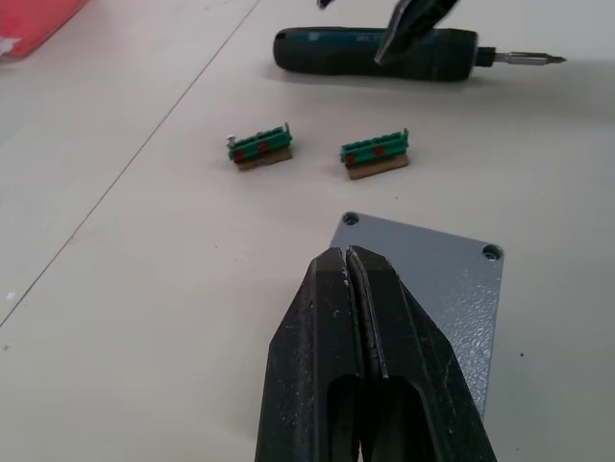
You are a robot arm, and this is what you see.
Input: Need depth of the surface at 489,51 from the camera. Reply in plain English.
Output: The surface at 489,51 appears at a camera distance of 294 millimeters.
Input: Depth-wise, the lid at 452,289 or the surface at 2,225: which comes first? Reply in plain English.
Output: Of the two, the lid at 452,289 and the surface at 2,225, the one nearest the camera is the lid at 452,289.
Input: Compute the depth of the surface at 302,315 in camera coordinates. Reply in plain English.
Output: The photo places the surface at 302,315 at a depth of 69 millimeters.
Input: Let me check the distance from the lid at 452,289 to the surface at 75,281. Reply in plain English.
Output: The real-world distance between the lid at 452,289 and the surface at 75,281 is approximately 233 millimeters.
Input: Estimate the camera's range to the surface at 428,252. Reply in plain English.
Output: The z-distance from the camera to the surface at 428,252 is 161 millimeters.
